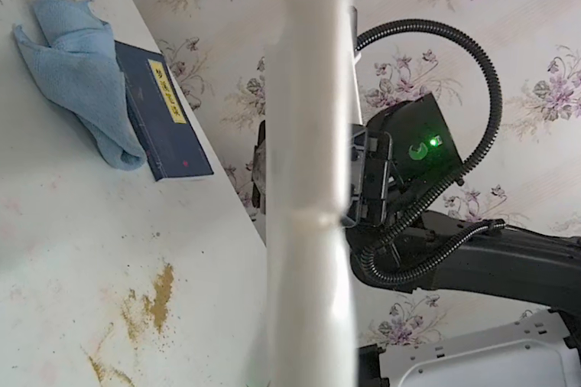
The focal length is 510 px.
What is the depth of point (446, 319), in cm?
88.6
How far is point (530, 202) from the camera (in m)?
0.825
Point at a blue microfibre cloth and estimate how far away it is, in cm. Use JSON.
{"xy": [75, 68], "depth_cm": 51.3}
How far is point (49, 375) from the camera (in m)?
0.372
